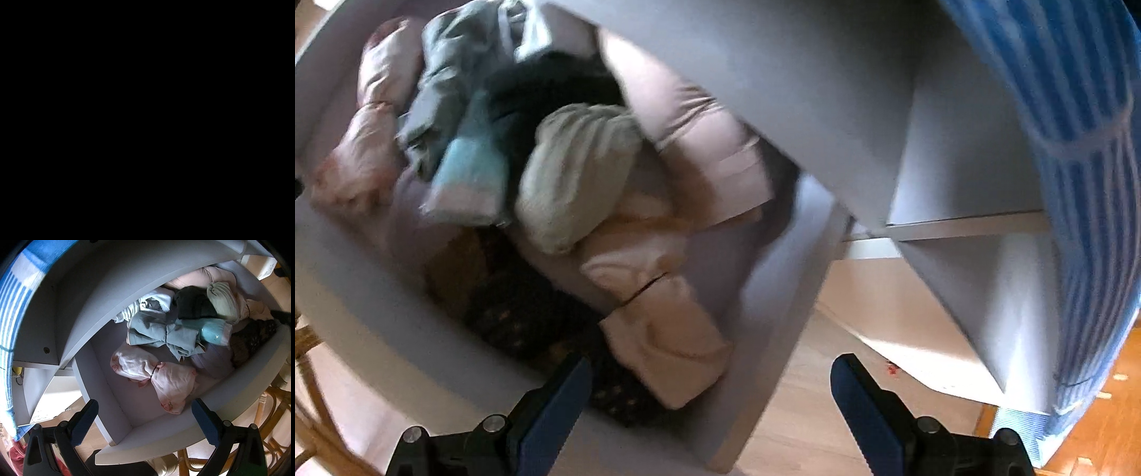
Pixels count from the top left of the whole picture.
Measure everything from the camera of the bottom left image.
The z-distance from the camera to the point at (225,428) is 2.1 inches.
